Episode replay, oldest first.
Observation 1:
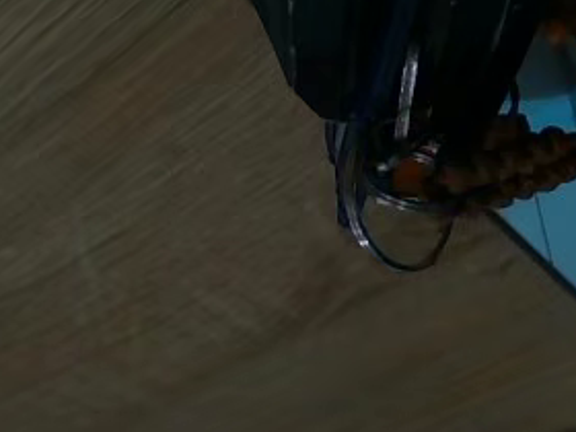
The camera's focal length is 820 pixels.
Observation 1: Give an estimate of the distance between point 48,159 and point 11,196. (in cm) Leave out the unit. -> 1.7
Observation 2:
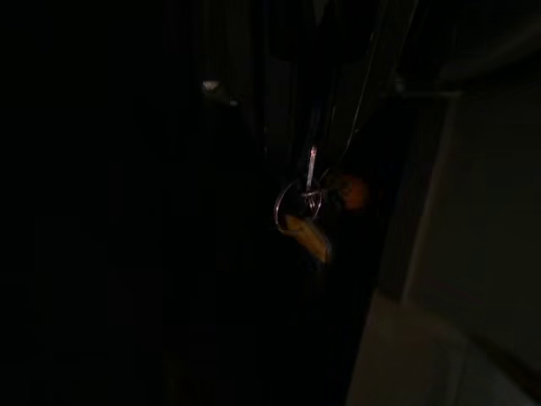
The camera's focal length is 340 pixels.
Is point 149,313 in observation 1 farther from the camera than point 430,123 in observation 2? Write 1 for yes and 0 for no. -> 0
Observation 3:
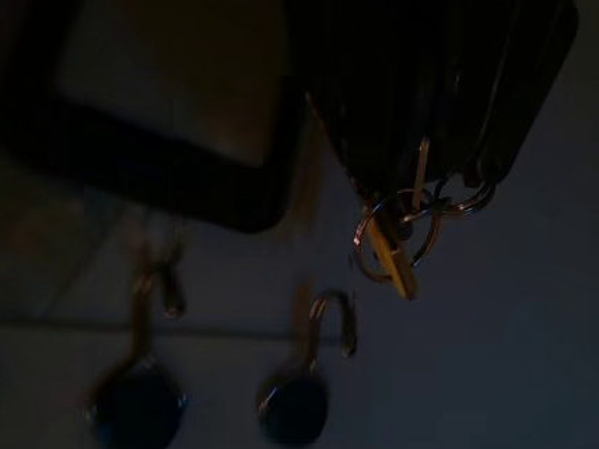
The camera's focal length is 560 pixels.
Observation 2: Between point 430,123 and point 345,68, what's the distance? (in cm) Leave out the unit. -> 79.0
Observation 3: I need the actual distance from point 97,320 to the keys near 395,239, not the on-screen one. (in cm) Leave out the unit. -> 9.1
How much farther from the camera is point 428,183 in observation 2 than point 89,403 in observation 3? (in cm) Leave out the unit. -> 59.4
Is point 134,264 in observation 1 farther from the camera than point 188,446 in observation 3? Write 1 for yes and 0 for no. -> 1
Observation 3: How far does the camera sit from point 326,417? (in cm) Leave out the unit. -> 19.2
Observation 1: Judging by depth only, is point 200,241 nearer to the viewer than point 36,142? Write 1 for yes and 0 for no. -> 0
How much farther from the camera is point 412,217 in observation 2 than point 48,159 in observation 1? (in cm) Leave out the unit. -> 56.2
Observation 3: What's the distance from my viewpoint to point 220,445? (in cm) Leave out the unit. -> 17.2
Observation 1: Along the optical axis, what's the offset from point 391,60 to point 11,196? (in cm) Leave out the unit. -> 12.6
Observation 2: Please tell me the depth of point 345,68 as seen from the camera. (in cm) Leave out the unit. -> 7.2
